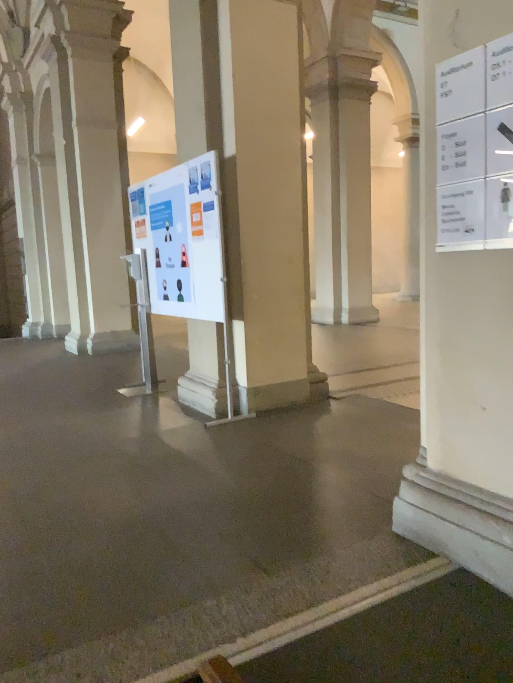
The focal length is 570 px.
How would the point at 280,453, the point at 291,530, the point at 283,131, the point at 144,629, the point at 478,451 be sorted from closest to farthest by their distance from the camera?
the point at 144,629 < the point at 478,451 < the point at 291,530 < the point at 280,453 < the point at 283,131

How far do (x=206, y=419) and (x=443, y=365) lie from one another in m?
2.45

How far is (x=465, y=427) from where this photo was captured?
214 centimetres

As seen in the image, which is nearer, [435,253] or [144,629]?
[144,629]

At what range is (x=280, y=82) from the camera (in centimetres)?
423

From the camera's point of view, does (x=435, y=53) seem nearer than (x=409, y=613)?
No

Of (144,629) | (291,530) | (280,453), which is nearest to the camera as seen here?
(144,629)

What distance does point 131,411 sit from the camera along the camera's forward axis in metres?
4.67

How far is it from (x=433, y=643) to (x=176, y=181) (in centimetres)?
386

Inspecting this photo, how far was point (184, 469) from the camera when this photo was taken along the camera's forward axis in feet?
10.6

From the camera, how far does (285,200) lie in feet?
14.3

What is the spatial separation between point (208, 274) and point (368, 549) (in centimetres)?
260

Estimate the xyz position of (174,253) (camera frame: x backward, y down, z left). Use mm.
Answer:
(-4918, -696, 705)

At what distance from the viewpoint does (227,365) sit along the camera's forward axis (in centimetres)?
422

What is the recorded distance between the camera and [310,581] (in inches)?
80.0

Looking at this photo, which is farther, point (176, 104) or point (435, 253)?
point (176, 104)

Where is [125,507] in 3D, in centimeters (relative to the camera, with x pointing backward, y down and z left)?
(-274, 83, 62)

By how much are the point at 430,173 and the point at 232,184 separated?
7.47 feet

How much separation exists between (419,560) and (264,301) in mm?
2503

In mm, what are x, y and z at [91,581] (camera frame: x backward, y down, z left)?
(-2100, 913, 606)

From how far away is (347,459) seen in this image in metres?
3.31

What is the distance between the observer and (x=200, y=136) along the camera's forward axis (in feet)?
14.3

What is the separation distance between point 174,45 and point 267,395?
9.12 feet
